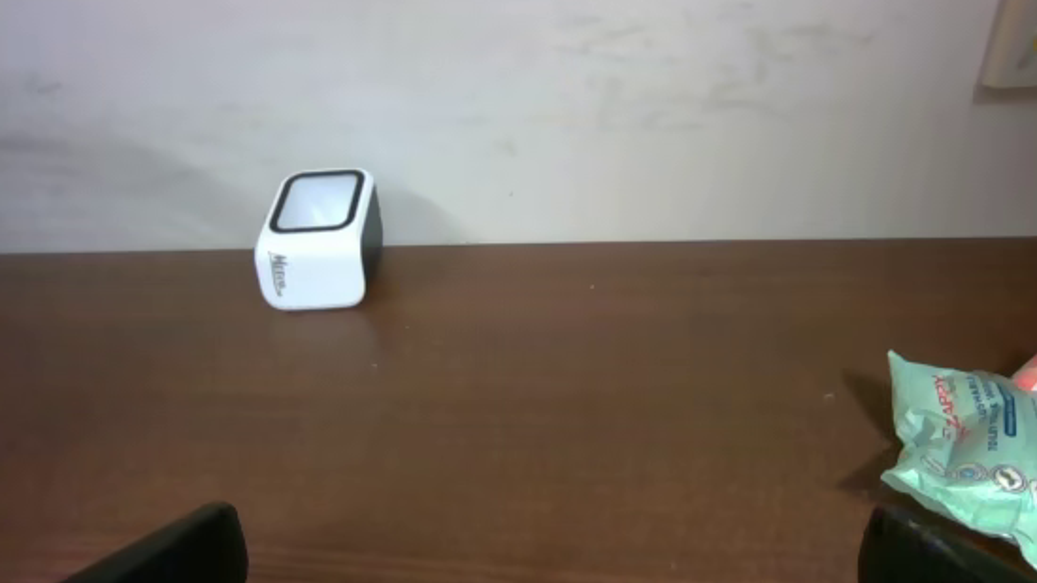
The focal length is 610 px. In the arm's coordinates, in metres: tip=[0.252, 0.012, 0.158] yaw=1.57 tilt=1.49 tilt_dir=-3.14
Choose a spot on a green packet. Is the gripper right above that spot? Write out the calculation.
Green packet: pixel (975, 468)
Going straight down, the gripper lands: below the image
Gap right in the image ≈ 0.195 m
Gap up in the image ≈ 0.150 m
Image right, in the arm's axes = (cos(yaw), sin(yaw)) = (cos(1.57), sin(1.57)) = (0.001, 1.000)
Image up, in the arm's axes = (-sin(yaw), cos(yaw)) = (-1.000, 0.001)
Move = gap right × image right + gap up × image up = 0.195 × (0.001, 1.000) + 0.150 × (-1.000, 0.001) = (-0.150, 0.195) m
New position = tip + move = (0.252, 0.012) + (-0.150, 0.195) = (0.102, 0.207) m
Distance to move = √((-0.150)² + 0.195²) = 0.246 m
Lined up (within 0.02 m)? 0.246 ≥ 0.02, so no
